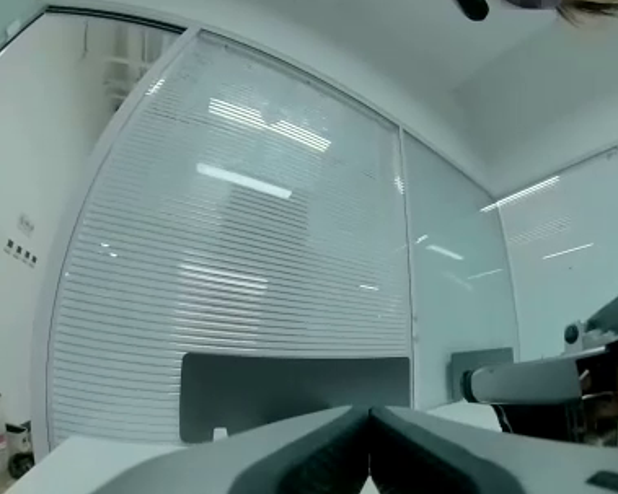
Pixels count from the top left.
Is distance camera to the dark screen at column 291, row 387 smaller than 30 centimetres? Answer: No
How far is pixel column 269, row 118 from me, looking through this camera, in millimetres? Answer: Close to 1019 millimetres.
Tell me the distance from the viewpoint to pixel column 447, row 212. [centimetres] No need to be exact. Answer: The depth is 137 centimetres.
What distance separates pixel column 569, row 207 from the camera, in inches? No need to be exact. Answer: The depth is 48 inches.
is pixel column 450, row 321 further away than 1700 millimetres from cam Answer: No
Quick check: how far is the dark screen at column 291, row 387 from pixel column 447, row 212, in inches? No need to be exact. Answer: 52 inches or so.
